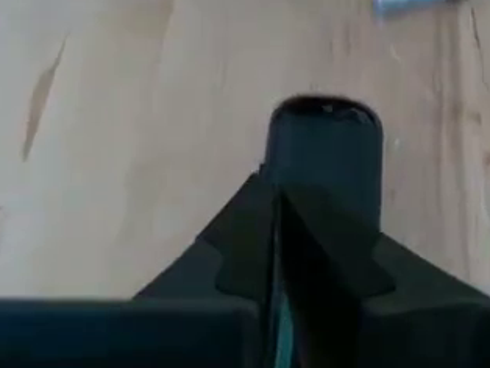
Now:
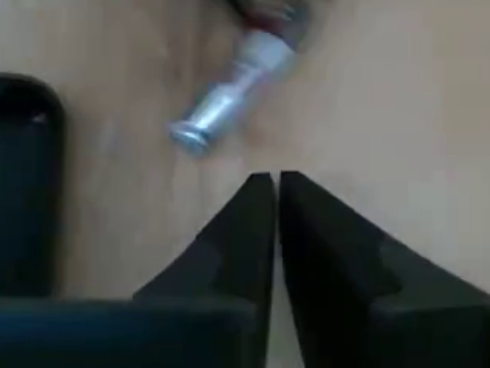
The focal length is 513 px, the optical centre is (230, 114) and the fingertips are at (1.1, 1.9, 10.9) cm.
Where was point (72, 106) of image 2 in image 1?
[383, 123]
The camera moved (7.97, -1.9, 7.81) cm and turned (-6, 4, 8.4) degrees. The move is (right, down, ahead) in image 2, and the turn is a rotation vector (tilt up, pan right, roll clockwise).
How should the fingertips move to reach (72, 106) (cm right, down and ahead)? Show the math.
Same point in image 1: (383, 123)
Lens distortion: small
Without the rotation = (383, 123) rotated by (6, -4, -8.4) degrees = (341, 50)
Disparity in x = 341 - 72 = 269 px
Pixels from centre = 341 - 230 = 111 px
Depth = (focal length * move right - pixels from centre * move ahead) / disparity = (513 * 7.97 - 111 * 7.81) / 269 = (4088.61 - 866.91) / 269 = 3221.7 / 269 = 12.0 cm
Right of the camera = (x - centre x) * depth / focal length = (72 - 230) * 12.0 / 513 = -3.7 cm
Down from the camera = (y - centre y) * depth / focal length = (106 - 114) * 12.0 / 513 = -0.2 cm
Offset = (right, down, depth) - fingertips = (-3.7, -0.2, 12.0) - (1.1, 1.9, 10.9) = (-4.8, -2.1, 1.1) cm
Between the fingers? no
